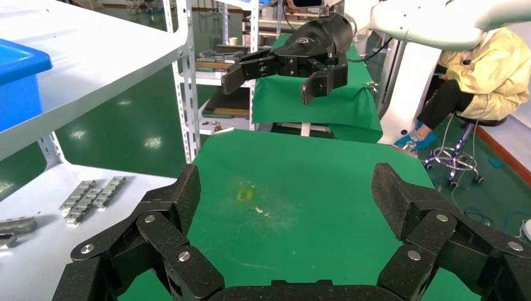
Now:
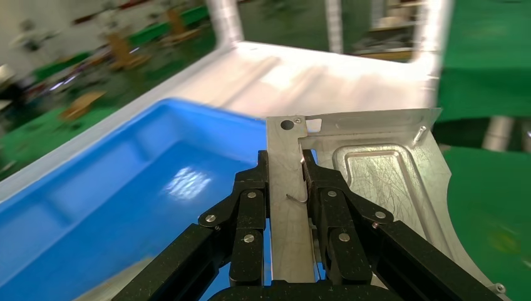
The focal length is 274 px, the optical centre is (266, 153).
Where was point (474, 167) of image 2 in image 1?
[247, 143]
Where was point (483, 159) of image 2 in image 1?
[255, 138]
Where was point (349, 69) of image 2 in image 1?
[116, 28]
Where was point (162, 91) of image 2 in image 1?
out of view
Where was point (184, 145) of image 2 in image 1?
out of view
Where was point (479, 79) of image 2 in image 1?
[281, 89]
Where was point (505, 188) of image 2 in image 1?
[262, 158]
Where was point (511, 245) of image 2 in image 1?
[250, 197]
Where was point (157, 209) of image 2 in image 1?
out of view
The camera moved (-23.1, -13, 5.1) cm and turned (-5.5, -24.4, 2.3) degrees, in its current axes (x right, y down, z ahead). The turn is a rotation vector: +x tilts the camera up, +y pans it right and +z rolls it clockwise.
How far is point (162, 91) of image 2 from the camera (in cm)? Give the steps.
In image 1: out of view, so can't triangulate
Depth by eye ≈ 57.0 cm
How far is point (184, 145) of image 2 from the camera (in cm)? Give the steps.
In image 1: out of view, so can't triangulate
Depth by eye ≈ 43.4 cm
